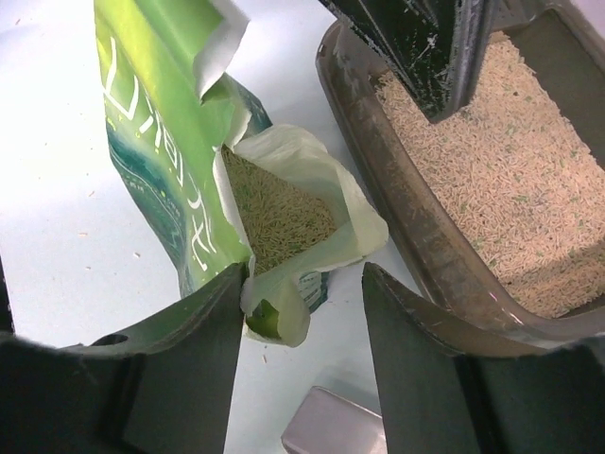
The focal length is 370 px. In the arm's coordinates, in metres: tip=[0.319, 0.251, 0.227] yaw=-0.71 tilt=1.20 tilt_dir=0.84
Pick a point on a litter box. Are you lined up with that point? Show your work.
Litter box: at (558, 43)
Where the gripper would land if lowered vertically: (296, 314)
Offset right in the picture: about 0.256 m
Offset up in the picture: about 0.253 m
Picture right, in the arm's axes = (cos(yaw), sin(yaw)) = (cos(-0.71), sin(-0.71)) = (0.758, -0.652)
Picture up, in the arm's axes = (-sin(yaw), cos(yaw)) = (0.652, 0.758)
Move = offset right * picture right + offset up * picture up = 0.256 * (0.758, -0.652) + 0.253 * (0.652, 0.758) = (0.359, 0.025) m
Goal = tip + move = (0.319, 0.251) + (0.359, 0.025) = (0.678, 0.276) m
Length of the move = sqrt(0.359^2 + 0.025^2) = 0.360 m
Lined up (within 0.02 m)? 0.360 >= 0.02, so no
